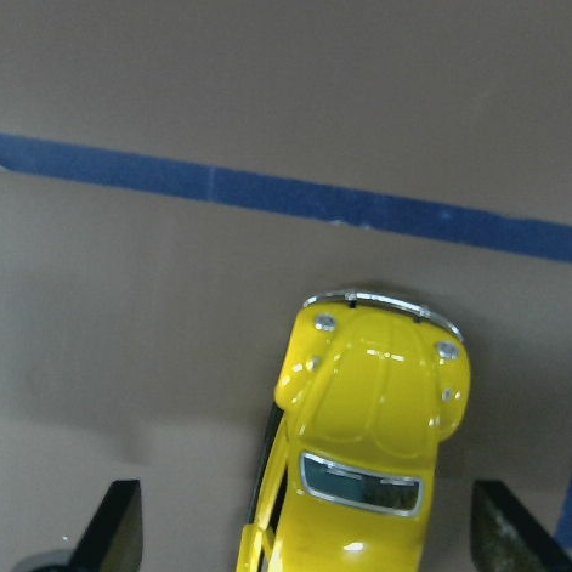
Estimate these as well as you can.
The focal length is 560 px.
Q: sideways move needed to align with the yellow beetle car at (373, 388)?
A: right 1.4 cm
